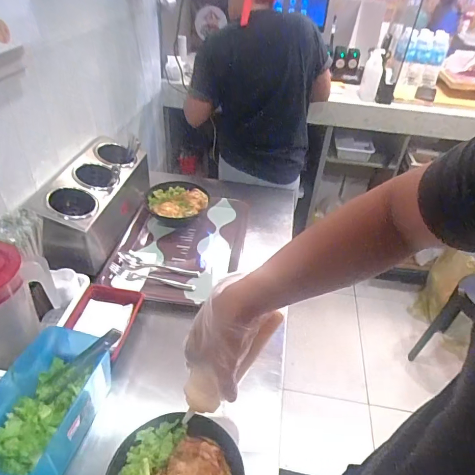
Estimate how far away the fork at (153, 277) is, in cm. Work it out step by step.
Opposite edges: (109, 267), (194, 290)
Real size ≈ 20.0 cm
Apparent size = √((194 - 109)² + (290 - 267)²) = 88 px
Focal length ≈ 380 px
Depth = focal length · real size / apparent size = 380 · 20.0 / 88 = 86.4 cm
